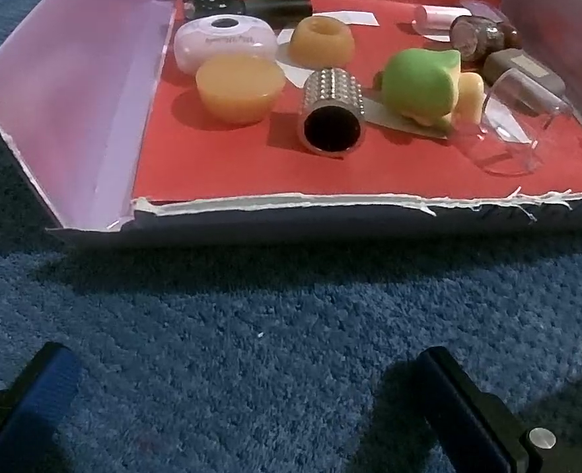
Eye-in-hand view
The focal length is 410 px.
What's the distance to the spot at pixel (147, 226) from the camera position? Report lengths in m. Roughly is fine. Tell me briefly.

The depth of the spot at pixel (147, 226) is 0.10 metres.

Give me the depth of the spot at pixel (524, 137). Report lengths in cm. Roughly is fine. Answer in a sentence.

The spot at pixel (524, 137) has a depth from the camera of 19 centimetres.

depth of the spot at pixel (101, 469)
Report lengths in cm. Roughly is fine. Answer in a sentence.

The camera sees the spot at pixel (101, 469) at a depth of 9 centimetres.

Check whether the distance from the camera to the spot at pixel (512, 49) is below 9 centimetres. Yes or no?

No.

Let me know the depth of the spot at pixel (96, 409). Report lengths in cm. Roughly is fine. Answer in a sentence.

From where the picture was taken, the spot at pixel (96, 409) is about 10 centimetres away.

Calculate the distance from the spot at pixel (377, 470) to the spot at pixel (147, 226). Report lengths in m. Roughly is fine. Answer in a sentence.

The straight-line distance between the spot at pixel (377, 470) and the spot at pixel (147, 226) is 0.09 metres.

